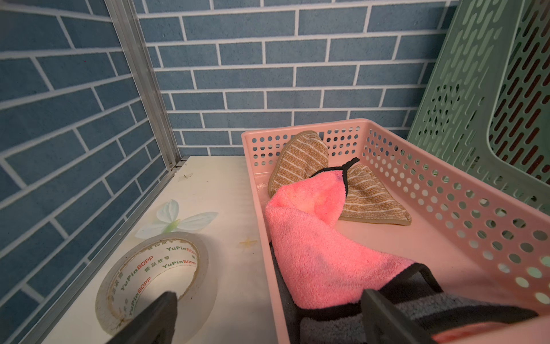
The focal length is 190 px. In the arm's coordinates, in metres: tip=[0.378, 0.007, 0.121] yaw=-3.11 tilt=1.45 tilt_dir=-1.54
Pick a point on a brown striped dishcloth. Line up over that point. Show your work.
Brown striped dishcloth: pixel (371, 205)
Spot straight below the gripper: (271, 321)
Gap right in the picture ≈ 0.142 m
Gap up in the picture ≈ 0.157 m
Picture right, in the arm's axes = (cos(yaw), sin(yaw)) = (cos(-3.11), sin(-3.11)) = (-1.000, -0.032)
Picture up, in the arm's axes = (-sin(yaw), cos(yaw)) = (0.032, -1.000)
Move = gap right × picture right + gap up × picture up = 0.142 × (-1.000, -0.032) + 0.157 × (0.032, -1.000) = (-0.137, -0.162) m
Target = tip + move = (0.378, 0.007) + (-0.137, -0.162) = (0.241, -0.155) m
Length of the move = √((-0.137)² + (-0.162)²) = 0.212 m
Lined up before moving (within 0.02 m)? 0.212 ≥ 0.02, so no
